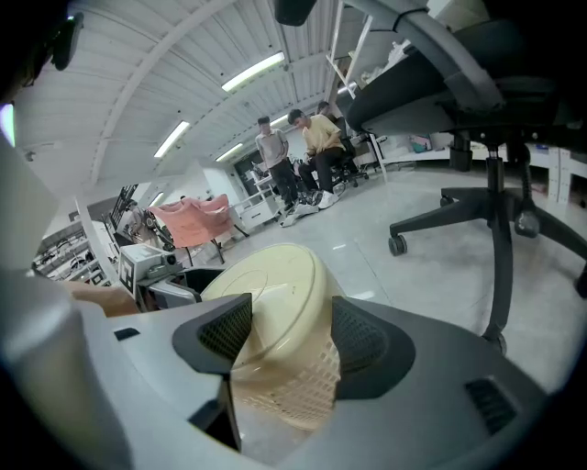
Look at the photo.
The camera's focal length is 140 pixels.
- Need depth of pixel (249, 103) from the camera.
[A] 1.71 m
[B] 5.00 m
[C] 2.92 m
[D] 1.00 m
- [C]
- Work out how far pixel (361, 185) is from the camera's viewpoint.
[A] 1.59 m
[B] 0.85 m
- [A]
- Say how far pixel (414, 247) is from pixel (182, 223).
[A] 6.19 m
[B] 2.53 m
[C] 3.96 m
[D] 1.62 m
- [D]
- What's the depth of pixel (182, 223) in this frame?
[A] 0.77 m
[B] 1.10 m
[C] 0.54 m
- [B]
- how far between pixel (249, 103) and pixel (193, 166)
[A] 3.06 m
[B] 6.18 m
- [A]
- depth from camera for pixel (193, 166)
[A] 7.14 m
[B] 4.29 m
[C] 1.55 m
[D] 2.58 m
- [B]
- Find the distance between pixel (368, 281) and pixel (247, 117).
[A] 5.19 m
[B] 2.87 m
- [A]
- What's the depth of pixel (414, 247) in this frame?
[A] 0.10 m
[B] 0.38 m
[C] 0.75 m
[D] 0.20 m
- [B]
